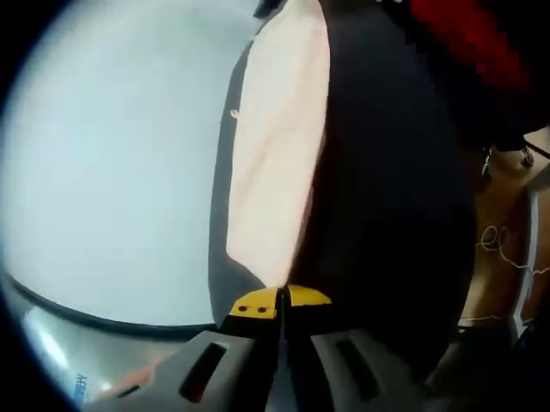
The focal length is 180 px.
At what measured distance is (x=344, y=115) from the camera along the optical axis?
13.9 cm

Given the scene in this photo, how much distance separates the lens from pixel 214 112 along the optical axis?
27.01 inches

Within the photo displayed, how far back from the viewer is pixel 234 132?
461 mm

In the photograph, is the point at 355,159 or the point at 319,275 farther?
the point at 319,275

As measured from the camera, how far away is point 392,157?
0.335ft

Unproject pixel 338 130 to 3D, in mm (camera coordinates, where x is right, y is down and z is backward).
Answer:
(51, -66, -145)

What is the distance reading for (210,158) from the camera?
0.678m

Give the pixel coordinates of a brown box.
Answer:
(507, 249)

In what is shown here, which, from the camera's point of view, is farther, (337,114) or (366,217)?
(337,114)

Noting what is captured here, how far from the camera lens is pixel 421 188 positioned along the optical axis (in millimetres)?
84

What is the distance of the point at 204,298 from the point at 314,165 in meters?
0.706

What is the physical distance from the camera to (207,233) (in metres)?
0.660

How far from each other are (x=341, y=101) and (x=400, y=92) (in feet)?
0.197

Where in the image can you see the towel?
(277, 145)

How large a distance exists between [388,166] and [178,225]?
0.676m

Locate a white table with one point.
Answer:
(112, 171)

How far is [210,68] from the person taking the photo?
0.663 m

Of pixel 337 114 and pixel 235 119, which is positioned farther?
pixel 235 119

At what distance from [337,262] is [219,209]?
17.13 inches

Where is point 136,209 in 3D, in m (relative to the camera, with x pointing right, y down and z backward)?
(-0.520, 0.010, -0.508)
